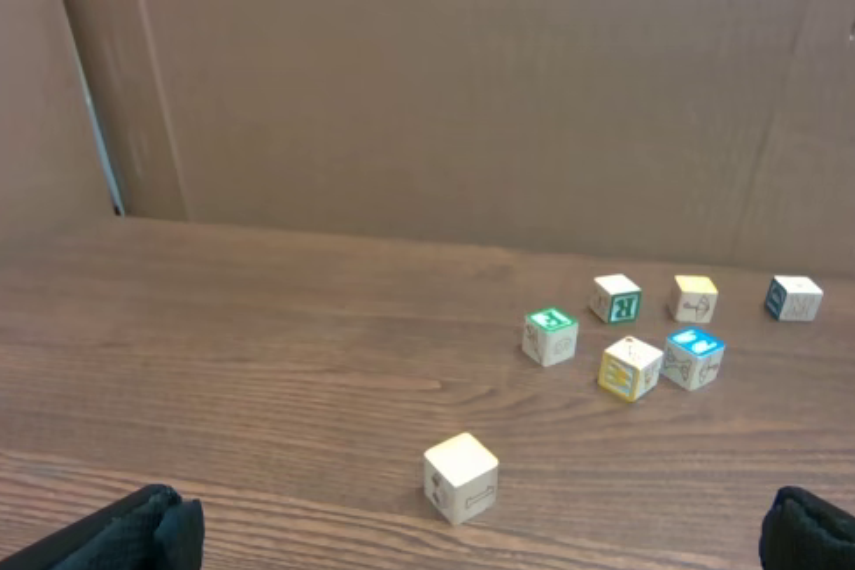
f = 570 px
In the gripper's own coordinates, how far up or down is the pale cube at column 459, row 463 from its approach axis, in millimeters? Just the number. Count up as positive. -126
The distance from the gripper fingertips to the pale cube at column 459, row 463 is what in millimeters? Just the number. 206
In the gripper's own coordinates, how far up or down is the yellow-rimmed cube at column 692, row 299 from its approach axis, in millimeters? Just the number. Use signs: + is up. -124
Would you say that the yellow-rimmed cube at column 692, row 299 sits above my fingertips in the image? yes
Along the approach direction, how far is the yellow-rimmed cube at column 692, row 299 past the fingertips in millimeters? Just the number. 367
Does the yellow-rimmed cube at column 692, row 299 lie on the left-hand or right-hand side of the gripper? right
